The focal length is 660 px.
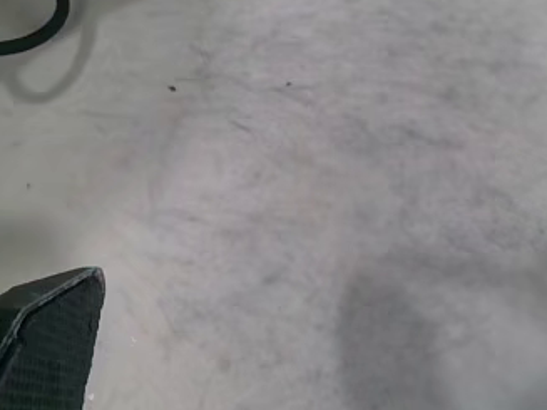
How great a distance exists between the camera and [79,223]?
22.8 centimetres

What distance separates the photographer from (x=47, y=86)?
0.27m

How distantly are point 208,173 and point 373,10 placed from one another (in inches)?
3.61

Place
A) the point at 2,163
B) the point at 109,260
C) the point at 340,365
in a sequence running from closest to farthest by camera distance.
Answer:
1. the point at 340,365
2. the point at 109,260
3. the point at 2,163

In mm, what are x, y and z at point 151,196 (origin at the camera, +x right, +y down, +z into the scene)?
(-42, -3, 228)

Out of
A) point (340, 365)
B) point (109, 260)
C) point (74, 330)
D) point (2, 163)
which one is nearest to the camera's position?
point (74, 330)

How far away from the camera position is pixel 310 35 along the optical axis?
0.25 metres

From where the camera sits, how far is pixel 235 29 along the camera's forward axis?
264 mm

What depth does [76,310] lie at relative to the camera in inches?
3.54

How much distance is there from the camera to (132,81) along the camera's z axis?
26.1 centimetres

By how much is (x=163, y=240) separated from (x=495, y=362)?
0.11 meters

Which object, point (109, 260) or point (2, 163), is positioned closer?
point (109, 260)

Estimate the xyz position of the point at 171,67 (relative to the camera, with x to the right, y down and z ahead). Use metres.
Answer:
(-0.040, -0.054, 0.260)

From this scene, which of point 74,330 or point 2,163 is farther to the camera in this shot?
point 2,163

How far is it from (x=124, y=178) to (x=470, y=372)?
13.4 cm

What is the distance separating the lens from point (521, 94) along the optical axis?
21.8 centimetres

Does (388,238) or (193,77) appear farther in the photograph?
(193,77)

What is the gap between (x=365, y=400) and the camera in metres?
0.17

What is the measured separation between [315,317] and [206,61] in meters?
0.12

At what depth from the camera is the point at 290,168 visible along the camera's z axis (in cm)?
22.1

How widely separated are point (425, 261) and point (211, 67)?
117mm

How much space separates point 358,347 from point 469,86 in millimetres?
100

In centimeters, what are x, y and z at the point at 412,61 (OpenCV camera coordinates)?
(4.9, -5.1, 23.6)
